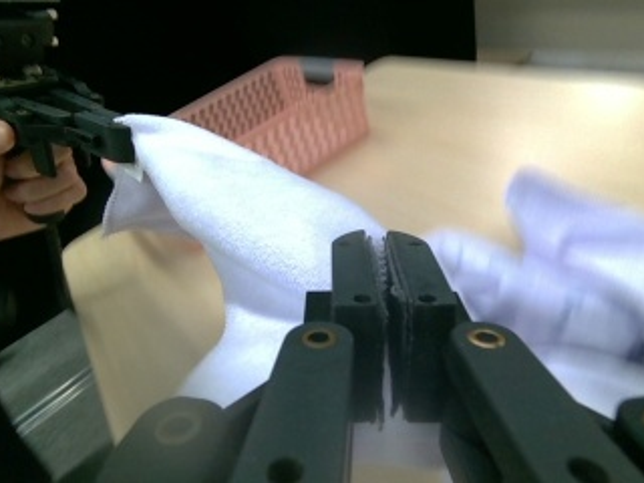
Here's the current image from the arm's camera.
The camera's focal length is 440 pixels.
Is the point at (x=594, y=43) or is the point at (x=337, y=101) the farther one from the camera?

Looks like the point at (x=594, y=43).

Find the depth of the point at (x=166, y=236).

Estimated at 53 centimetres.

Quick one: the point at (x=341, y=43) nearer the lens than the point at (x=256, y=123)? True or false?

False.

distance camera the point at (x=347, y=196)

That's 47 centimetres.

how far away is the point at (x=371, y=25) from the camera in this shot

Maybe 115 centimetres.

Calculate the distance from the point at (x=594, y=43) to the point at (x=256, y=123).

It's about 122 centimetres.

